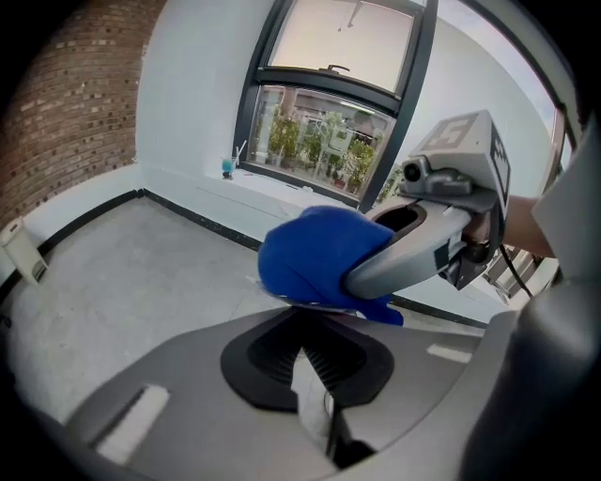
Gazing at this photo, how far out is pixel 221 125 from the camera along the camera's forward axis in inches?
25.01

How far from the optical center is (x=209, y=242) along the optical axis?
82.1cm

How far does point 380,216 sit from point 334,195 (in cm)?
79.5

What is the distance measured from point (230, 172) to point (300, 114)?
0.585 meters

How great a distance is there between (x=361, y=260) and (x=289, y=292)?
0.172ft

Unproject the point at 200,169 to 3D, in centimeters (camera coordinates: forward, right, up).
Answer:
(68.7, -58.5, 40.9)

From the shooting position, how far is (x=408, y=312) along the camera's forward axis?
2.571 ft

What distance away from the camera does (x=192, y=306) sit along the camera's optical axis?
1.643ft

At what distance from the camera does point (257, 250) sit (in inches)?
34.20

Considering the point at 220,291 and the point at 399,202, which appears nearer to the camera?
the point at 399,202

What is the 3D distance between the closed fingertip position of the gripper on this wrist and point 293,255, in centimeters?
5.0

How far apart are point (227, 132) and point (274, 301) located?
1028 millimetres

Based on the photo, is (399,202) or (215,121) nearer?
(399,202)

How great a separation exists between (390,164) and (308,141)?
1.730 feet

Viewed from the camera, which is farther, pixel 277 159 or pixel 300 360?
pixel 277 159

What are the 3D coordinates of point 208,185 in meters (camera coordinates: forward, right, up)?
(0.725, -0.543, 0.316)

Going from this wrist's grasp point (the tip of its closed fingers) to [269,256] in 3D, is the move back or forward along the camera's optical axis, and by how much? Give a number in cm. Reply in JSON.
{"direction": "back", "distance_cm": 2.1}

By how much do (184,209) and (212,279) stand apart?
0.653 metres

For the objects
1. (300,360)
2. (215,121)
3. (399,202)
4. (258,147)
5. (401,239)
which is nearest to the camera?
(401,239)

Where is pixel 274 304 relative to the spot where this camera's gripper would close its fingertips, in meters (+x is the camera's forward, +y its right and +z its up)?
(0.527, -0.128, -0.264)

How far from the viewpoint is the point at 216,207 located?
0.786 metres

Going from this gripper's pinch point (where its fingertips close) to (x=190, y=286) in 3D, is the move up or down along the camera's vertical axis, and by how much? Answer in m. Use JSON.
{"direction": "down", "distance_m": 0.176}

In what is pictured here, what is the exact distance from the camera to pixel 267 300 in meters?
0.646

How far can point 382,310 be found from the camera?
101 mm

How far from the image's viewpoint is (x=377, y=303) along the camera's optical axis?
0.099 meters

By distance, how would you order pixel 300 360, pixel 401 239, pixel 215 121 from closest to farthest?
pixel 401 239 < pixel 300 360 < pixel 215 121

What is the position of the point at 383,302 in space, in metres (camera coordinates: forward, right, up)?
(0.101, 0.069, -0.052)
